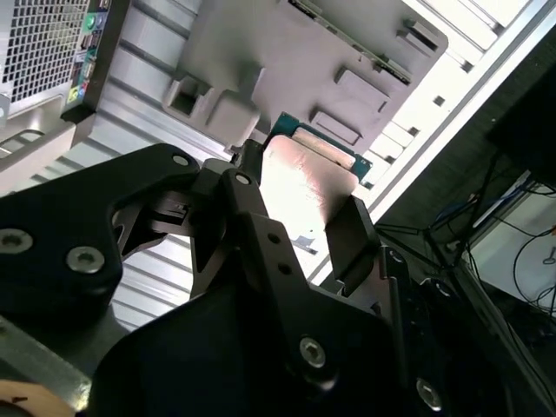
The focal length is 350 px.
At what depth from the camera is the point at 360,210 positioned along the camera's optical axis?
14.6cm

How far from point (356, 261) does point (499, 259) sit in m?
1.515

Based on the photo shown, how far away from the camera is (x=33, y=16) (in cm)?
21.4

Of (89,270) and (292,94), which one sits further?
(292,94)

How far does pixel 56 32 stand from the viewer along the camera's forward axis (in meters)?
0.247

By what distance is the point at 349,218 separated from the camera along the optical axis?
148 mm

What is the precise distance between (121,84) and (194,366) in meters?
0.366

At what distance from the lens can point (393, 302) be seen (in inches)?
3.67

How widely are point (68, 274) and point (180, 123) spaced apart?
340mm

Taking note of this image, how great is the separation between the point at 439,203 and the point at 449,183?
9.3cm

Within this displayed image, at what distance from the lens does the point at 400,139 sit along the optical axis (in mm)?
384

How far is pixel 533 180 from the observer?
104.9 cm

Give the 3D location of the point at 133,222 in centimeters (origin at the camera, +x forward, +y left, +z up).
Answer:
(9.6, 4.0, -0.5)

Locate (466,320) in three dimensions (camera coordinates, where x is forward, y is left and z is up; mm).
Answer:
(104, -58, -35)

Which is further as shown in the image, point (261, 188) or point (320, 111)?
point (320, 111)

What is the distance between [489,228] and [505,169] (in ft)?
0.772

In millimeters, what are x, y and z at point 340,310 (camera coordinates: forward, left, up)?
(87, -16, -26)

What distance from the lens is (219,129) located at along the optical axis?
23.0cm

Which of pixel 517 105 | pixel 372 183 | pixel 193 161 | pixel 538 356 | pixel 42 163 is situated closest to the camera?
pixel 193 161

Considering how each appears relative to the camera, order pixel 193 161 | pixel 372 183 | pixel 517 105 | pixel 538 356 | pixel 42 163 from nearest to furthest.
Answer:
pixel 193 161 < pixel 42 163 < pixel 372 183 < pixel 517 105 < pixel 538 356

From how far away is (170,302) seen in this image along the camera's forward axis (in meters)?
0.524

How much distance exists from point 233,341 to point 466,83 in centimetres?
38.1

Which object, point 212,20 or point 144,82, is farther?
point 144,82
